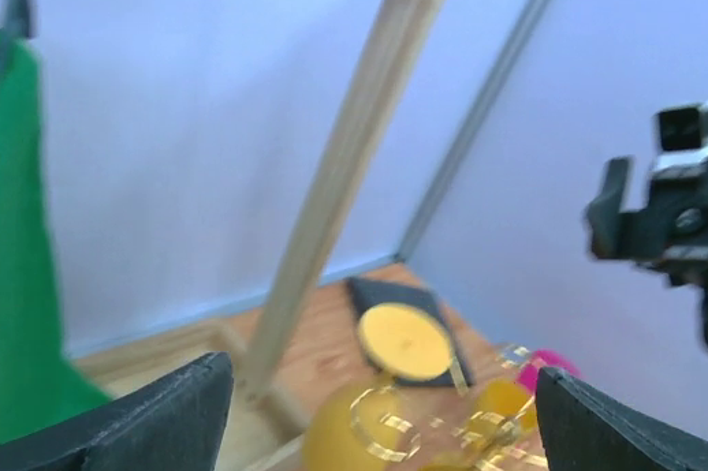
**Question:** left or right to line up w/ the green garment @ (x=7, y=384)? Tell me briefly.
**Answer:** The green garment @ (x=7, y=384) is positioned to the gripper's left.

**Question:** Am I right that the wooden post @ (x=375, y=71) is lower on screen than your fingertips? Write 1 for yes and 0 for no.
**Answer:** 0.

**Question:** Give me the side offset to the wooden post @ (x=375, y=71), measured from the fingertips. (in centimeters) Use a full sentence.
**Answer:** The left-right offset of the wooden post @ (x=375, y=71) with respect to the end effector is 1.3cm left.

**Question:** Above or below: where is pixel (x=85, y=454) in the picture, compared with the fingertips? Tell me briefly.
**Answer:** In the picture, pixel (x=85, y=454) is below the fingertips.

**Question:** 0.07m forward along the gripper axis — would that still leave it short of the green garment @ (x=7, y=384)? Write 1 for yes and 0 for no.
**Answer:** 1

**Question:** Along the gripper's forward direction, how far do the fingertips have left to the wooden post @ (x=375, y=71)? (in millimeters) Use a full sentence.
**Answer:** Along the gripper's pointing direction, the wooden post @ (x=375, y=71) lies ahead of the fingertips by 369mm.

